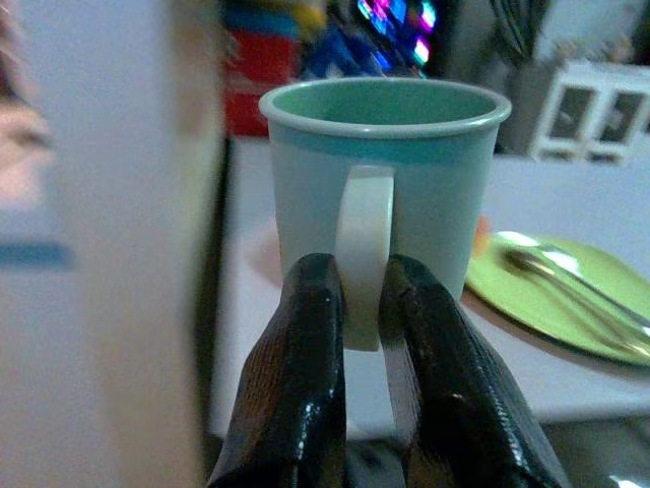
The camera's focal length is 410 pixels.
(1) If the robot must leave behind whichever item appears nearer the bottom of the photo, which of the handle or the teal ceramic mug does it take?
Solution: The teal ceramic mug.
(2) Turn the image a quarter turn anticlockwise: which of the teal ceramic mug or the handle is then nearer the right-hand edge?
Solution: The handle.
